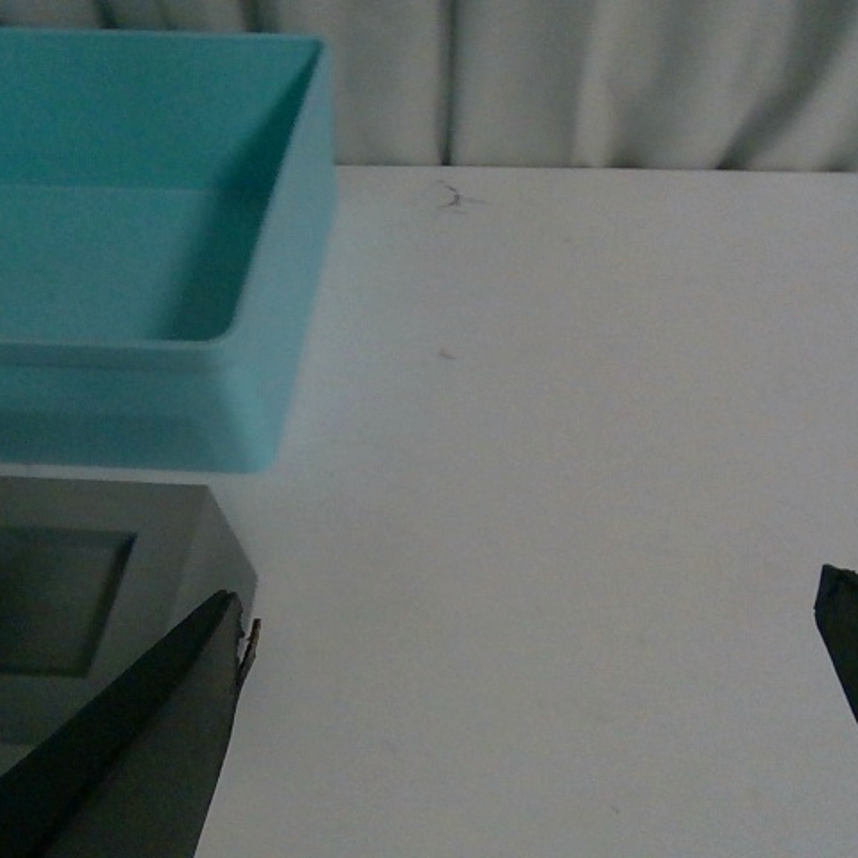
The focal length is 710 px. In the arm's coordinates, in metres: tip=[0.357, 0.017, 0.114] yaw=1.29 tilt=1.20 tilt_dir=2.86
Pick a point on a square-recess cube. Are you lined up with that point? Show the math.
Square-recess cube: pixel (49, 617)
Going straight down, the gripper lands at: (462, 848)
Gap right in the picture: about -0.136 m
Gap up in the picture: about 0.052 m
Picture right, in the arm's axes = (cos(yaw), sin(yaw)) = (cos(1.29), sin(1.29)) = (0.277, 0.961)
Picture up, in the arm's axes = (-sin(yaw), cos(yaw)) = (-0.961, 0.277)
Move = gap right * picture right + gap up * picture up = -0.136 * (0.277, 0.961) + 0.052 * (-0.961, 0.277) = (-0.088, -0.116) m
New position = tip + move = (0.357, 0.017) + (-0.088, -0.116) = (0.269, -0.099) m
Distance to move = sqrt((-0.088)^2 + (-0.116)^2) = 0.146 m
Lined up (within 0.02 m)? 0.146 >= 0.02, so no
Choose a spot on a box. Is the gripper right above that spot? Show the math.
Box: pixel (84, 392)
Going straight down, the gripper lands at: (462, 848)
Gap right in the picture: about -0.154 m
Gap up in the picture: about 0.149 m
Picture right, in the arm's axes = (cos(yaw), sin(yaw)) = (cos(1.29), sin(1.29)) = (0.277, 0.961)
Picture up, in the arm's axes = (-sin(yaw), cos(yaw)) = (-0.961, 0.277)
Move = gap right * picture right + gap up * picture up = -0.154 * (0.277, 0.961) + 0.149 * (-0.961, 0.277) = (-0.186, -0.107) m
New position = tip + move = (0.357, 0.017) + (-0.186, -0.107) = (0.171, -0.090) m
Distance to move = sqrt((-0.186)^2 + (-0.107)^2) = 0.215 m
Lined up (within 0.02 m)? 0.215 >= 0.02, so no
